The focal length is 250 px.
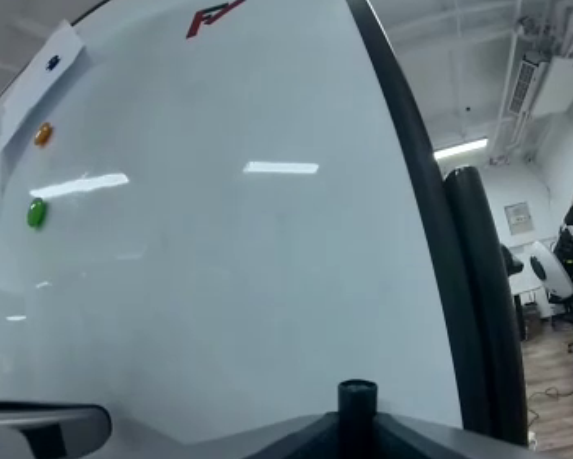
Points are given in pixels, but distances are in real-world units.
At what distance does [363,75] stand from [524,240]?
4.968m

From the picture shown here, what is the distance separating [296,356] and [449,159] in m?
4.683

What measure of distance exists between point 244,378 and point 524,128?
4643 millimetres

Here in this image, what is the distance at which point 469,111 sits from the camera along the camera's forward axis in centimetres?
298.0

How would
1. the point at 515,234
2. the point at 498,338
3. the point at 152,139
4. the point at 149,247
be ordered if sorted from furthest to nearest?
the point at 515,234, the point at 152,139, the point at 149,247, the point at 498,338

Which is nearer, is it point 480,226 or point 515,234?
point 480,226

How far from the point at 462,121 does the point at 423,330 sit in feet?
14.330

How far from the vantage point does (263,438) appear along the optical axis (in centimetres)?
6.7

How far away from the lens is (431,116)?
125.98 inches

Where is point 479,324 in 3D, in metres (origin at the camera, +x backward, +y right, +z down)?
(-0.101, 0.105, 0.049)

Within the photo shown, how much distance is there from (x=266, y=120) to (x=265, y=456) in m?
0.188

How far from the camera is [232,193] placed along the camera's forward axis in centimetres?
16.6

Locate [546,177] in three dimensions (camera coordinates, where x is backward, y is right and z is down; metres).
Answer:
(-3.004, 4.509, -1.312)

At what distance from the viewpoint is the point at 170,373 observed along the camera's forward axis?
141mm

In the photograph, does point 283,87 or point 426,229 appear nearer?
point 426,229

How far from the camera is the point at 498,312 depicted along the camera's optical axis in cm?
9.4

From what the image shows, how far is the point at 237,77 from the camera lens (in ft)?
0.659

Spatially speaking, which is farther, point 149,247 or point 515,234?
point 515,234

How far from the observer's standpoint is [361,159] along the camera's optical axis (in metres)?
0.153

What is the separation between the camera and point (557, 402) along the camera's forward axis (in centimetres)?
84.4

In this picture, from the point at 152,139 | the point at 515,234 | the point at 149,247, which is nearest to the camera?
the point at 149,247

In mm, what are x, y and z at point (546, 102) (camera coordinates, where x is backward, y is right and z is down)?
(-1961, 2978, -1880)

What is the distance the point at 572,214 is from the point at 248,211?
232.3 centimetres
